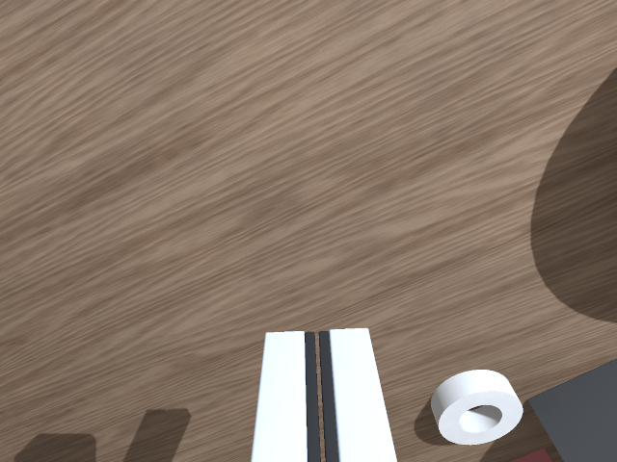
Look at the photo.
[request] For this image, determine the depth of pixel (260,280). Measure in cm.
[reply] 26.3 centimetres.
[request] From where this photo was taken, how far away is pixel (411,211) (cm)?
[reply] 24.4 centimetres.
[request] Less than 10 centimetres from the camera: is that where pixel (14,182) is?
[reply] No.
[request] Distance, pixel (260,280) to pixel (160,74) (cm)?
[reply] 12.8 centimetres.
